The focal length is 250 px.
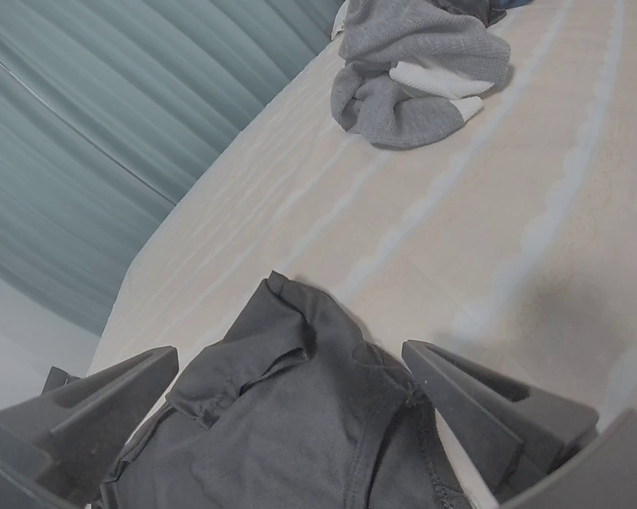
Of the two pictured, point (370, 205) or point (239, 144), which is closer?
point (370, 205)

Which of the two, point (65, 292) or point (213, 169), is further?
point (65, 292)

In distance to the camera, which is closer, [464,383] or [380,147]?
[464,383]

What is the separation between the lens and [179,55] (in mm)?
855

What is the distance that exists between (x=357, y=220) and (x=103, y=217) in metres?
1.686

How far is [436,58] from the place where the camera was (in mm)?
170

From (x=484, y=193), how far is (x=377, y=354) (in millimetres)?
117

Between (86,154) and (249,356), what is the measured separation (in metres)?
1.582

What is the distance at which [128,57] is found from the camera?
0.751 m

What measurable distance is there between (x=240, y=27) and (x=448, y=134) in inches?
52.43

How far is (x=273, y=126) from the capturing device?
1.903ft

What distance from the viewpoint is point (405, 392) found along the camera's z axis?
0.109m

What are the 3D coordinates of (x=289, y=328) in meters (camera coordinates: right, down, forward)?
(-0.018, 0.049, 0.160)

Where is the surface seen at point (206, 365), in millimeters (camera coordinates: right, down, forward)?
(-91, 97, 187)

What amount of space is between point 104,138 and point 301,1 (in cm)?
131.7

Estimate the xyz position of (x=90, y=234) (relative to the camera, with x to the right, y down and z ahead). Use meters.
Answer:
(-1.488, -0.094, 1.194)

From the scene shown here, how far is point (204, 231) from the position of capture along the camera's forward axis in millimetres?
461

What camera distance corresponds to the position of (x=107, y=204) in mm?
1139

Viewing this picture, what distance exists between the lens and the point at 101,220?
117.7 cm

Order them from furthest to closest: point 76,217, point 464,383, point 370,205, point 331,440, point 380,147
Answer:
1. point 76,217
2. point 380,147
3. point 370,205
4. point 331,440
5. point 464,383

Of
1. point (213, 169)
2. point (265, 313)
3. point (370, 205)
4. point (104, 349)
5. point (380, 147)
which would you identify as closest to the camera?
point (265, 313)

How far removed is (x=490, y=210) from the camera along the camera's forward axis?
0.133 m

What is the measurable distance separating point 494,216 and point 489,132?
0.078 meters
